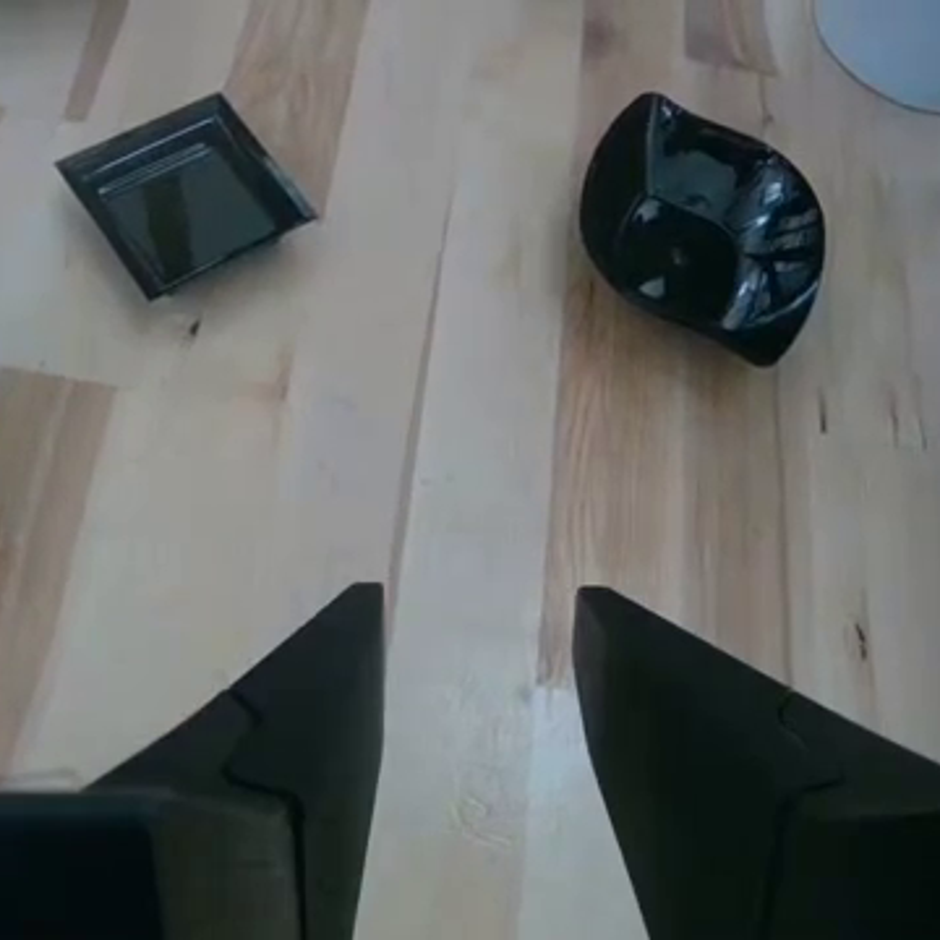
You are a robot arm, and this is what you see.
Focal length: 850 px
**Should the gripper move to the right or to the left in order to line up with the square raised-rim black plate @ x=186, y=194?**
left

**Which direction, right or left, gets the curled leaf-like black plate @ x=698, y=204 over to the square raised-rim black plate @ x=186, y=194?**
left

